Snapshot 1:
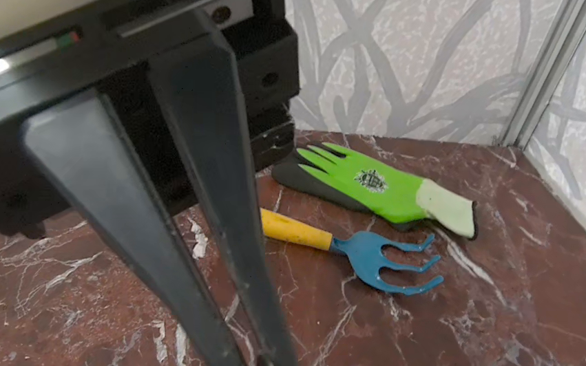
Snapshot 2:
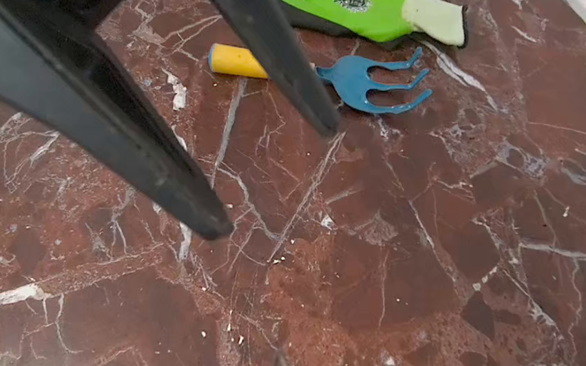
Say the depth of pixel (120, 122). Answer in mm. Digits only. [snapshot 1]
106
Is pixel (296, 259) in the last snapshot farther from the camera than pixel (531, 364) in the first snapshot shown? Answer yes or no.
No.
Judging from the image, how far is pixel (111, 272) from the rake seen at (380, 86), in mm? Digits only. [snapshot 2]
290
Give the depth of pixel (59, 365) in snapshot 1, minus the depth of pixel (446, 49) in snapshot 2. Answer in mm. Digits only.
-156
